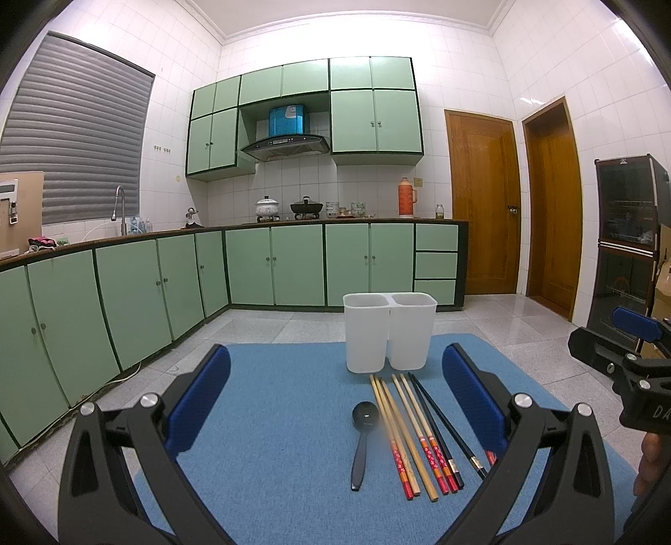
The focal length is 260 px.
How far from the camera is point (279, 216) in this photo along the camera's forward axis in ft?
8.65

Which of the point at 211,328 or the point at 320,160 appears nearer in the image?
the point at 211,328

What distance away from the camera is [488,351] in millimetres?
450

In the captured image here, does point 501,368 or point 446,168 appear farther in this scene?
point 446,168

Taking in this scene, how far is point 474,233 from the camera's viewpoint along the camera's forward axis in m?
2.49

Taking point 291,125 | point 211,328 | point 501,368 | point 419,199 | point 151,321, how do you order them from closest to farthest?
point 501,368
point 151,321
point 211,328
point 291,125
point 419,199

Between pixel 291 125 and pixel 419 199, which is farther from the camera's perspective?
pixel 419 199

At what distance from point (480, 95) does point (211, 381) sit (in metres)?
3.45

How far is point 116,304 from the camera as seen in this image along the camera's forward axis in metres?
1.01

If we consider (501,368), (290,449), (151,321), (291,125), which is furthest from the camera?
(291,125)

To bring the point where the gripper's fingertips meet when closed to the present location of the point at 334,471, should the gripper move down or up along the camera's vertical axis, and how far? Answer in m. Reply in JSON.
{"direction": "down", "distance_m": 0.174}

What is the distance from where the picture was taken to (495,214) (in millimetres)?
2421

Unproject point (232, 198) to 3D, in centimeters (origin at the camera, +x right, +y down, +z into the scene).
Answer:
(-120.3, -88.1, 268.5)

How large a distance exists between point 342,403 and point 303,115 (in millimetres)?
2582

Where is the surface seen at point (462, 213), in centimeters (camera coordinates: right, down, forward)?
(132.5, -66.4, 246.4)

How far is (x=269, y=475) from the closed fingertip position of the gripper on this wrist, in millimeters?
207

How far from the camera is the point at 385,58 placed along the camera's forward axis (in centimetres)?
178.3

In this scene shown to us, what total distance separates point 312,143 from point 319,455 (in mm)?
2317

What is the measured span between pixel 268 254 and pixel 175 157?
4.771 ft

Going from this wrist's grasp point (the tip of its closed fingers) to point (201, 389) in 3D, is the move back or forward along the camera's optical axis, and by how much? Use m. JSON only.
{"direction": "back", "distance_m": 0.050}

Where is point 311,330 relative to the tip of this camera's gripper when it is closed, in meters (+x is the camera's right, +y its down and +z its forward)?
(-0.190, 0.370, 1.740)

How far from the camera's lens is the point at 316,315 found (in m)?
2.18

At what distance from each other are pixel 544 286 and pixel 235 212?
3633mm

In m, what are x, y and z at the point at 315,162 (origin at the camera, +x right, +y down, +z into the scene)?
(-0.226, -1.186, 2.520)

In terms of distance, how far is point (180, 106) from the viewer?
74.79 inches

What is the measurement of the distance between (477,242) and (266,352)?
266.2 centimetres

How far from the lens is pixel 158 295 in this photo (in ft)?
4.45
